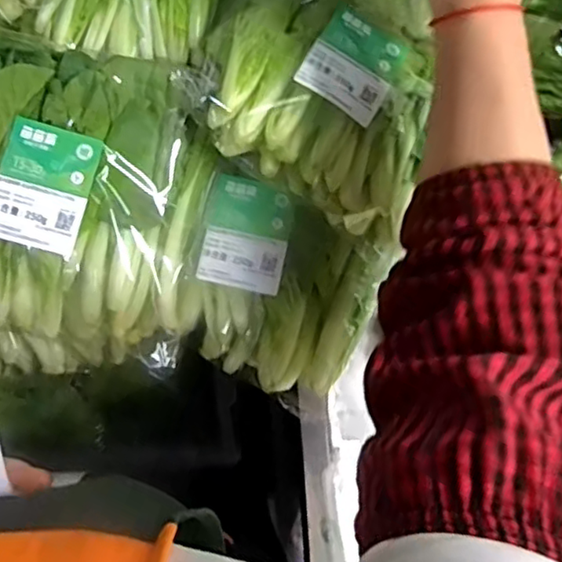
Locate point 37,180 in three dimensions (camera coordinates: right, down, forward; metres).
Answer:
(-0.160, -0.067, 0.387)

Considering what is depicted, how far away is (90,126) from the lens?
0.400m

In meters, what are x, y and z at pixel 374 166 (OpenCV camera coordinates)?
(0.062, -0.080, 0.424)

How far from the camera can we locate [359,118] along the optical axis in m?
0.410

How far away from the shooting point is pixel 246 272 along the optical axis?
1.466 feet

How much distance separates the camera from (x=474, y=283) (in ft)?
1.004

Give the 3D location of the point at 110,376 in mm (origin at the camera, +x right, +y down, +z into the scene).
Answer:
(-146, 77, 525)

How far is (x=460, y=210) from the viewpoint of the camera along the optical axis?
319 millimetres

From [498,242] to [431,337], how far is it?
2.21 inches

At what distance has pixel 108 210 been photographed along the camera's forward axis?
40.5cm

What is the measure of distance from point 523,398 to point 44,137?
1.026 ft

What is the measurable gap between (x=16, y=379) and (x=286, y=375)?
21.3cm

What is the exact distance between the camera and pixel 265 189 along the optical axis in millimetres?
455

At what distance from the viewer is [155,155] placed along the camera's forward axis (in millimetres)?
419

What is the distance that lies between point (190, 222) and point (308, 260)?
0.294ft

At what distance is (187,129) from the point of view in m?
0.432

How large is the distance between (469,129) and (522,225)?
0.059m

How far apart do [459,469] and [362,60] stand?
0.281 metres
